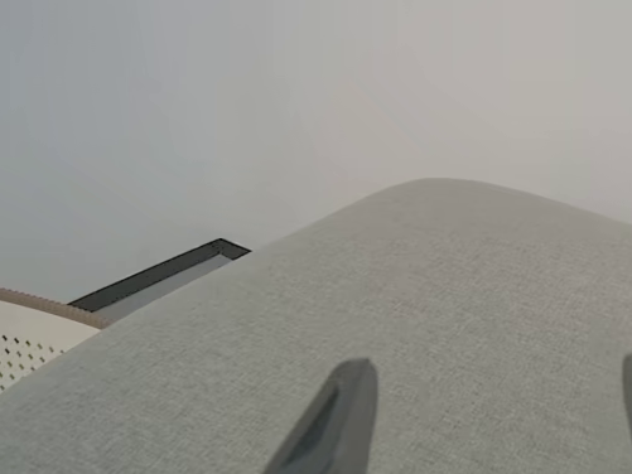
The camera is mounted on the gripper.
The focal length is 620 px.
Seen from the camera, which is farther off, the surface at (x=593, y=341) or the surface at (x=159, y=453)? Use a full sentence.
Comparing the surface at (x=159, y=453) and the surface at (x=593, y=341), the more distant object is the surface at (x=593, y=341).

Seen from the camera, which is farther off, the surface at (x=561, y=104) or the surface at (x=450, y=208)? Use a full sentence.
Comparing the surface at (x=450, y=208) and the surface at (x=561, y=104), the more distant object is the surface at (x=561, y=104).

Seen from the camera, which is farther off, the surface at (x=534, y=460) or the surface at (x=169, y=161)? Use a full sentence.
Comparing the surface at (x=169, y=161) and the surface at (x=534, y=460), the more distant object is the surface at (x=169, y=161).

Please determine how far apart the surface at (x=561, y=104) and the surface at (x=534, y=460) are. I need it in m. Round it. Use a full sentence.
The estimated distance from the surface at (x=534, y=460) to the surface at (x=561, y=104) is 0.53 meters.

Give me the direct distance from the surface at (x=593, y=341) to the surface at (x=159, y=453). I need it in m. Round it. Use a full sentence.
The surface at (x=593, y=341) and the surface at (x=159, y=453) sit about 0.22 meters from each other.

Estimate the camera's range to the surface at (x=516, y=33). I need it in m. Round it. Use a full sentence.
The camera depth at the surface at (x=516, y=33) is 0.68 meters.

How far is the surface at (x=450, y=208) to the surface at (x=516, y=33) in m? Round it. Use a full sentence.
In the real scene, the surface at (x=450, y=208) and the surface at (x=516, y=33) are separated by 0.31 meters, point to point.

